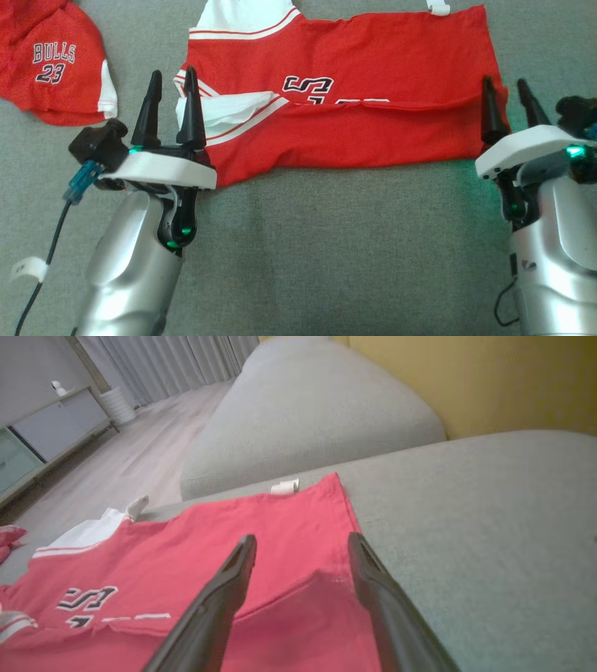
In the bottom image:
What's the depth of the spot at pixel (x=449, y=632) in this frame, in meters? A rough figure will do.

roughly 0.13m

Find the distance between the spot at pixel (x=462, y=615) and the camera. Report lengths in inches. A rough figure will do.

roughly 5in

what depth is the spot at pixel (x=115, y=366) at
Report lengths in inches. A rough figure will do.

roughly 114in

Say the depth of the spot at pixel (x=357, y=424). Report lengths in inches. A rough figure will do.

roughly 16in

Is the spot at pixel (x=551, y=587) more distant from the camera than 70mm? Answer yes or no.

yes

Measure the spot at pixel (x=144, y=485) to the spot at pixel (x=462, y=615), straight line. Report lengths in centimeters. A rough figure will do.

roughly 154cm

